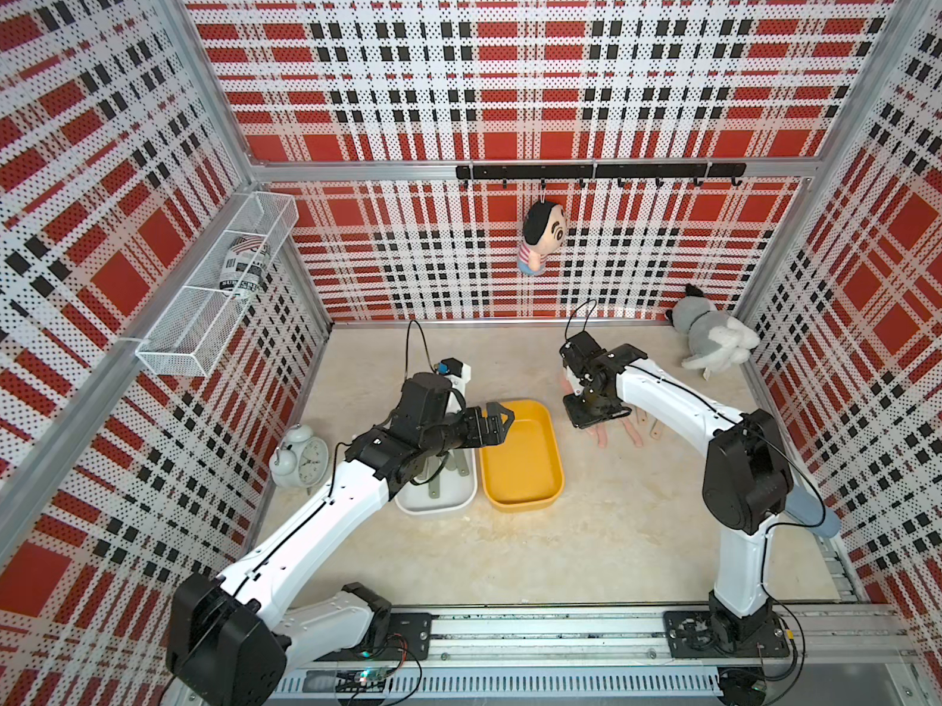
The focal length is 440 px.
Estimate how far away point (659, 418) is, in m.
0.613
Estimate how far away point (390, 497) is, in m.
0.553
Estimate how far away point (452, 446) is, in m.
0.670
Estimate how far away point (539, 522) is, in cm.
88.4
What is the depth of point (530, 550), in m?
0.849
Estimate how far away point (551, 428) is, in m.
0.943
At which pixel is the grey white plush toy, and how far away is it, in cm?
(718, 341), 103.9 cm
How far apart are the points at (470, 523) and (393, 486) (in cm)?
37.5
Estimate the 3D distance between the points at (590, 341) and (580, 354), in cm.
3.4
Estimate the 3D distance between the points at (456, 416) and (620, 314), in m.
0.752
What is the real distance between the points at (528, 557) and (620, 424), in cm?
37.1
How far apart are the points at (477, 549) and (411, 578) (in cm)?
13.2
